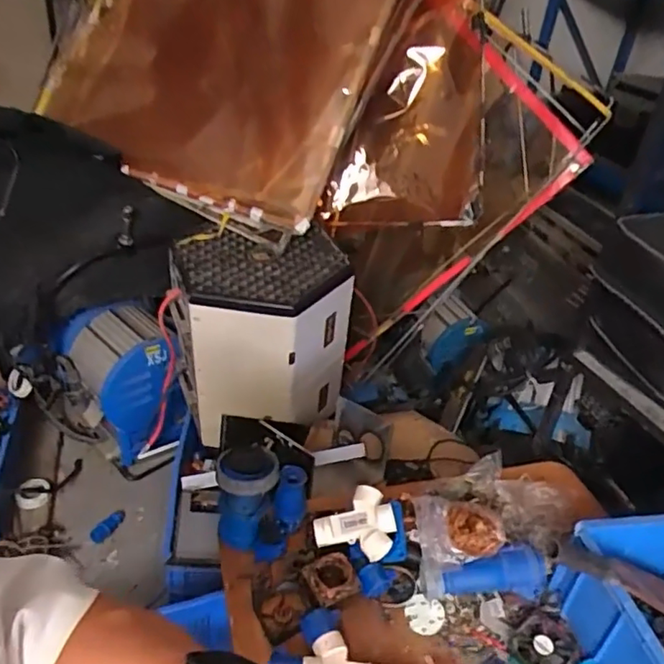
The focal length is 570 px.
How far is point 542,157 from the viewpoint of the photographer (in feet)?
5.687

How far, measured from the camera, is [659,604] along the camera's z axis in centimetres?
88.5

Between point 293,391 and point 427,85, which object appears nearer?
point 293,391

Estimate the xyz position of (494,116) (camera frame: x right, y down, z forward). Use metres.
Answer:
(0.678, -0.900, 2.383)

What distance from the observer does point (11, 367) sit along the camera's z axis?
1881 mm

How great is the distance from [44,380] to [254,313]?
3.047ft

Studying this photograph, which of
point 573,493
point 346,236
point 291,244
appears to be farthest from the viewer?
point 346,236

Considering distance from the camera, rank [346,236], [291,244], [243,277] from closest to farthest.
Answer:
1. [243,277]
2. [291,244]
3. [346,236]

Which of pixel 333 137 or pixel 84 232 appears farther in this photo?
pixel 84 232

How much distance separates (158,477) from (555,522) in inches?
56.46

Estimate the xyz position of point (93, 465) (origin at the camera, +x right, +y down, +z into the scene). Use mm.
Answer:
(-879, 491, 2105)

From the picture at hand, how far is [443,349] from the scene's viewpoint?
239.2 centimetres

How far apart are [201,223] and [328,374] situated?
586mm

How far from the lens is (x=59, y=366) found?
6.150 ft

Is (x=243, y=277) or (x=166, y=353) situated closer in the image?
(x=243, y=277)

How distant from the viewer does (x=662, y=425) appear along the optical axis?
1218 millimetres

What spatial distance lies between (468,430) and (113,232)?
4.576 ft

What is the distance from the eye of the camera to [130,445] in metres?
2.035

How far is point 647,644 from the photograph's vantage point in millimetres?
801

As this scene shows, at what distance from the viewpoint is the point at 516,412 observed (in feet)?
6.244

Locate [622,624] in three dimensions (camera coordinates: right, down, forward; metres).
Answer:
(0.423, 0.426, 0.831)

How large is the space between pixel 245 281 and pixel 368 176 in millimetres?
638

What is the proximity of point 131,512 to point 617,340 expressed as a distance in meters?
1.659
